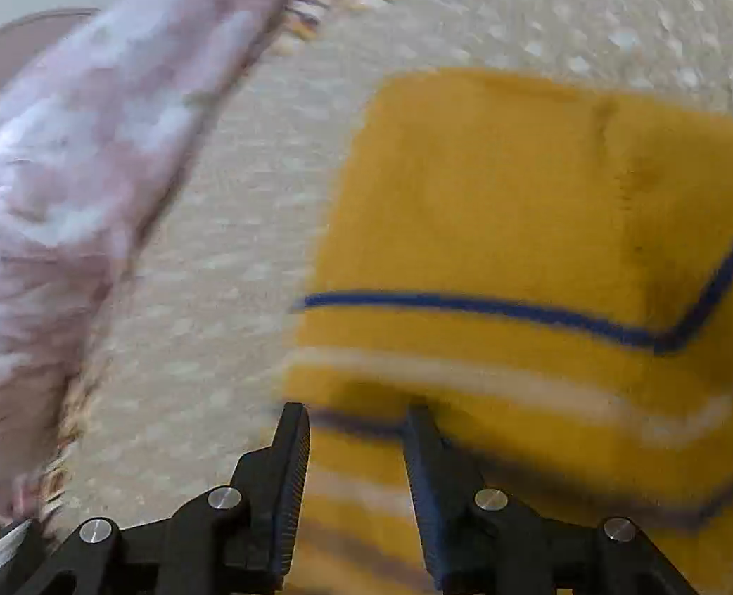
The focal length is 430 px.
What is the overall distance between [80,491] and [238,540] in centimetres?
49.6

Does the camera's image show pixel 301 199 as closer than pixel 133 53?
Yes

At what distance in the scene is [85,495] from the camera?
1.234 feet

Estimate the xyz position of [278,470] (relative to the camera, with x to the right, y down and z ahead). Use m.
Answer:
(-0.018, 0.036, 0.084)

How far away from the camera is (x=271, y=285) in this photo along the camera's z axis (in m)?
0.30

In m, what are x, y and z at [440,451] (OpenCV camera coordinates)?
(0.017, 0.035, 0.093)

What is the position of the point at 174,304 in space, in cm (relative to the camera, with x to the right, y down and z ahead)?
(-18.1, 0.6, 38.0)

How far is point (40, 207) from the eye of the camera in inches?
17.26

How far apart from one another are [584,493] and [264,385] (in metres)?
0.21

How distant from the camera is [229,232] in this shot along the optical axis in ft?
1.19

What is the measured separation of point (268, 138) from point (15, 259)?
404mm

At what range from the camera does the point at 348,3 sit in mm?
444

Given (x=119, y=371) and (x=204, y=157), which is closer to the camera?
(x=119, y=371)

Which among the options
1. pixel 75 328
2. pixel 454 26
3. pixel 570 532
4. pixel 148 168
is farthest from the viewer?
pixel 75 328

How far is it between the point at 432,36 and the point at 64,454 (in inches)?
26.73

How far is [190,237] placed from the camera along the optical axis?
1.352ft

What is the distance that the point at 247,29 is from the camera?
1.760ft

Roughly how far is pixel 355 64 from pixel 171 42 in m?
0.32

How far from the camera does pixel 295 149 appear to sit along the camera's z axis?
1.152 ft

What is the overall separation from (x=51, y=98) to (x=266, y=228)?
0.43 meters

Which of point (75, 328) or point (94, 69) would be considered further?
point (75, 328)

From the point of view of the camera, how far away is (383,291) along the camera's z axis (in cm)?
15.2

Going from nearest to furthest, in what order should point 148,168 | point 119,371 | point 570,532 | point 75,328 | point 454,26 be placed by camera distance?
point 570,532
point 454,26
point 119,371
point 148,168
point 75,328
